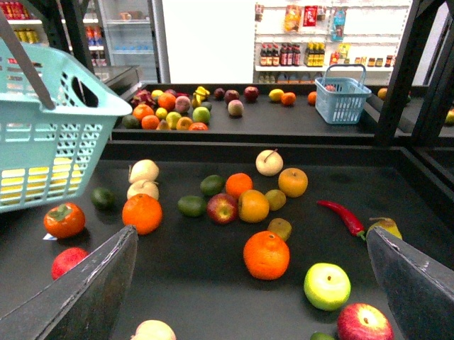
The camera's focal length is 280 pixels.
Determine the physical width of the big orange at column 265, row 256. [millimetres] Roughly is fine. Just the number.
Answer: 94
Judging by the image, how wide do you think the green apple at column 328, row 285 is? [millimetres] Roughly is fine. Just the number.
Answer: 85
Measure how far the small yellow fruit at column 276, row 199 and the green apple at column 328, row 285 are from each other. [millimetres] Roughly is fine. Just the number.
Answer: 308
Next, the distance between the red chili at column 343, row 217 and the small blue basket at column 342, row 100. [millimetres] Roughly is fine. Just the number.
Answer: 825
